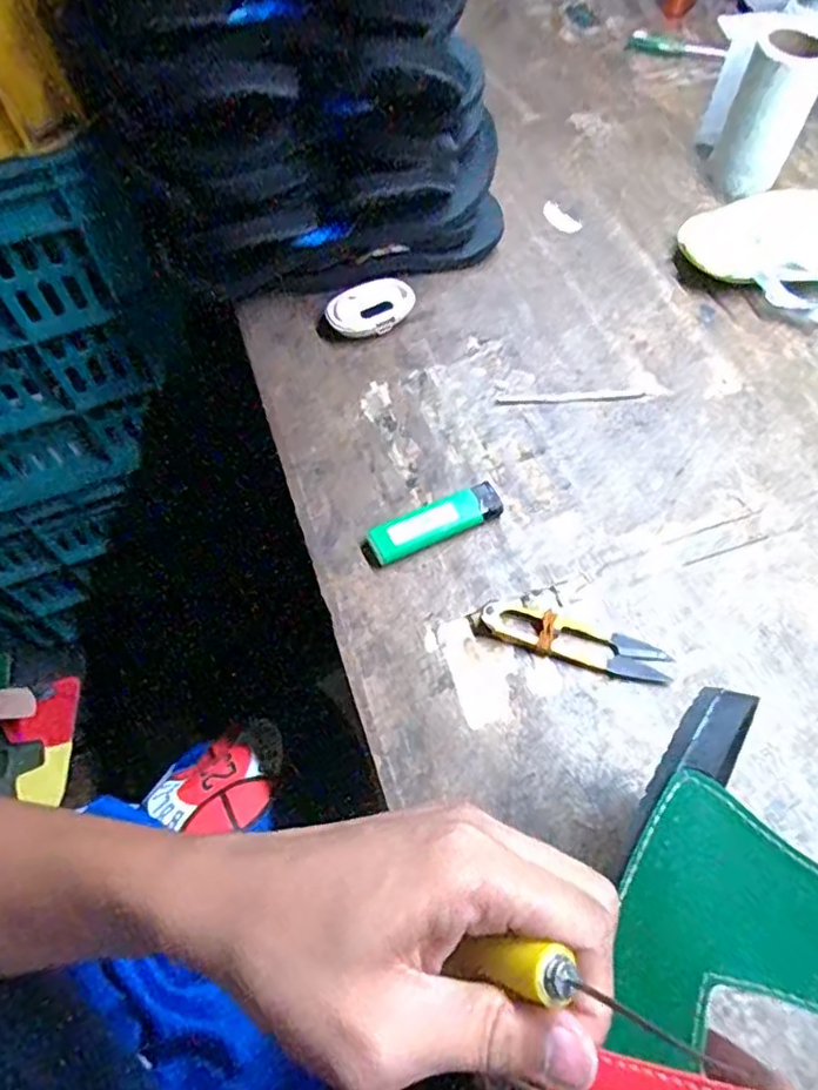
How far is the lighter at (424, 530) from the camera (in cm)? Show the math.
Edges: (364, 554), (497, 495)
True span: about 8.6 cm
Span in pixels = sqrt((497 - 364)^2 + (554 - 495)^2) = 145 px
Focal length: about 680 px
Distance = focal length * true span / span in pixels = 680 * 8.6 / 145 = 40.3 cm
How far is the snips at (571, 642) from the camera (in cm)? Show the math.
Edges: (471, 615), (671, 681)
True span: about 11.2 cm
Span in pixels = sqrt((671 - 471)^2 + (681 - 615)^2) = 211 px
Distance = focal length * true span / span in pixels = 680 * 11.2 / 211 = 36.1 cm
